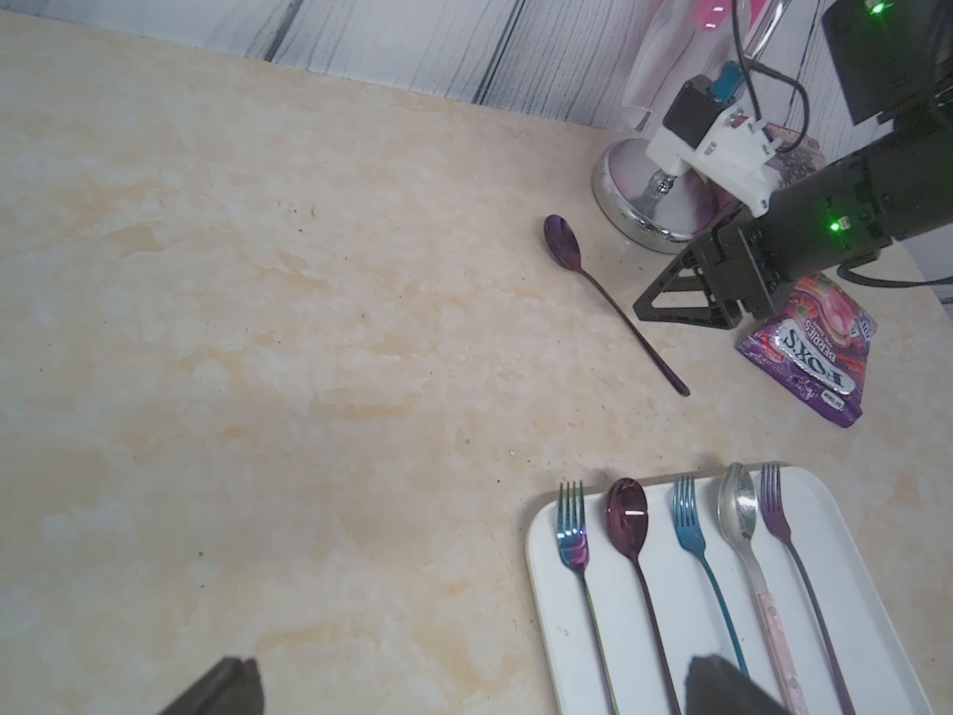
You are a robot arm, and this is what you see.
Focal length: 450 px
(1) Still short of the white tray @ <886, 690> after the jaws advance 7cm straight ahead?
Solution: yep
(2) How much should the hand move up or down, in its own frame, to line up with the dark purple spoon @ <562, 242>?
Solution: 1.9cm up
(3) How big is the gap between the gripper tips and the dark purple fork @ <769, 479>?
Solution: approx. 39.1cm
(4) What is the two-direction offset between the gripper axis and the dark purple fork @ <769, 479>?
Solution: 26.7cm to the right, 13.9cm down
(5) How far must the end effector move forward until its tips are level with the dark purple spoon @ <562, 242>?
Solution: approx. 37.8cm
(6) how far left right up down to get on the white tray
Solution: 33.1cm to the right, 25.1cm down
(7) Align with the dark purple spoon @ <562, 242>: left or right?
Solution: right
